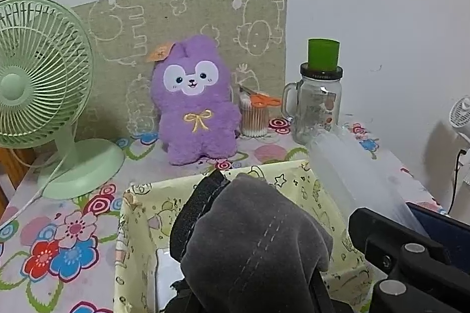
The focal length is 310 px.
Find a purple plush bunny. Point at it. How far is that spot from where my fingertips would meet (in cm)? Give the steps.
Where the fingertips would meet: pixel (256, 273), depth ≈ 13.1 cm
Purple plush bunny: pixel (191, 84), depth ≈ 46.1 cm
Ahead = object depth - fingertip depth = 46.1 - 13.1 = 33.0 cm
Right of the fingertips ≈ -10.5 cm
Down from the fingertips ≈ -20.9 cm
Total distance = √(ahead² + right² + down²) = √(33.0² + (-10.5)² + (-20.9)²) = 40.4 cm
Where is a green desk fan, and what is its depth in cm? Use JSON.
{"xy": [22, 67], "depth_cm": 26.2}
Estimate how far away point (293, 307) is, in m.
0.081
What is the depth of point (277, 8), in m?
0.497
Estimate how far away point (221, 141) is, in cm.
49.1
